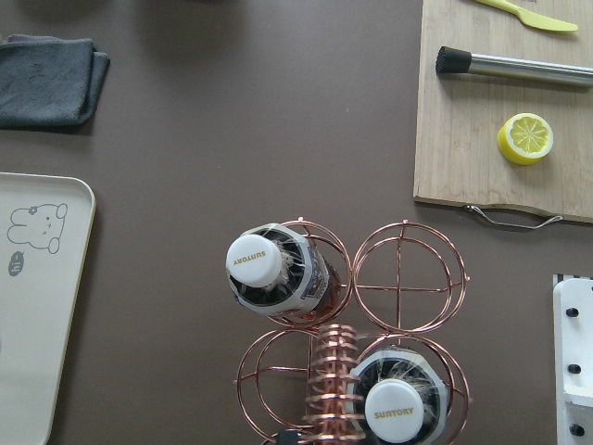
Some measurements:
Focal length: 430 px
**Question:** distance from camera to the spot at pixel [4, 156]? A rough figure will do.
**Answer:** 52cm.

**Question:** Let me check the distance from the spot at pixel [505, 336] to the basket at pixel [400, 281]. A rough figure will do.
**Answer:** 13cm.

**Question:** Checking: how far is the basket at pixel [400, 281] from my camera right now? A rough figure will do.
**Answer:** 50cm.

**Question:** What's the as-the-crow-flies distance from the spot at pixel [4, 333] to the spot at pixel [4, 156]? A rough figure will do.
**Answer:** 21cm.

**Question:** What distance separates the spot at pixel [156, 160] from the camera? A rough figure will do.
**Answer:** 52cm.

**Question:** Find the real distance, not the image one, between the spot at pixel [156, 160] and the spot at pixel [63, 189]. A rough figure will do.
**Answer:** 11cm.

